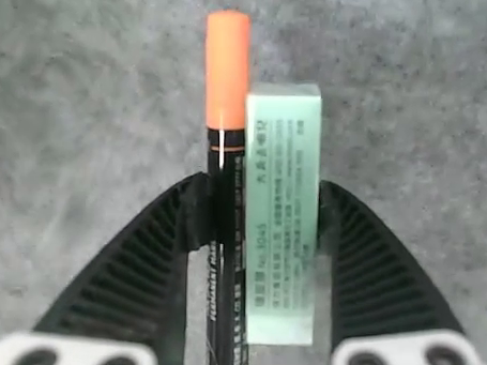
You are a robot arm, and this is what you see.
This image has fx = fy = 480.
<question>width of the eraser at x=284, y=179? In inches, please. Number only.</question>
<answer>0.7</answer>
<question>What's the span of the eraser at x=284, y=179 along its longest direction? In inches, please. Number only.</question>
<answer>2.6</answer>
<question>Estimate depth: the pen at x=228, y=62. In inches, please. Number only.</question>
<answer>4.5</answer>
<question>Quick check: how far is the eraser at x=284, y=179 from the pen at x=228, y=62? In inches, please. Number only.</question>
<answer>1.2</answer>
